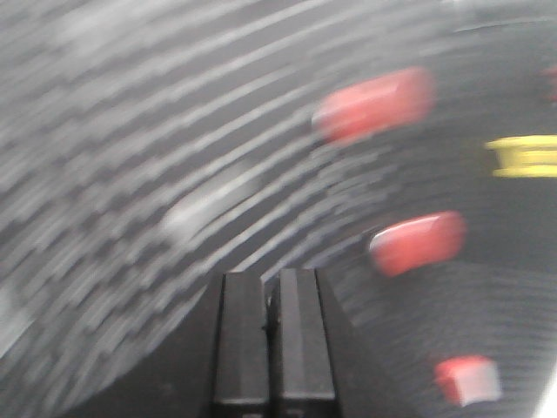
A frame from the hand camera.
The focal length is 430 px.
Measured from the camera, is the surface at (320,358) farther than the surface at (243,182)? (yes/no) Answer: No
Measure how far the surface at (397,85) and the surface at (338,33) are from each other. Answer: 55 mm
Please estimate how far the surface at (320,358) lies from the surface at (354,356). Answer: 6 mm
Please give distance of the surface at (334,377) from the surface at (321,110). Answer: 221 mm
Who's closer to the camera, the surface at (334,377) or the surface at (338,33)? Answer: The surface at (334,377)
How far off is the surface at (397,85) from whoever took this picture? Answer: 289 mm
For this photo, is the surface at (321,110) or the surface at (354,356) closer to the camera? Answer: The surface at (354,356)
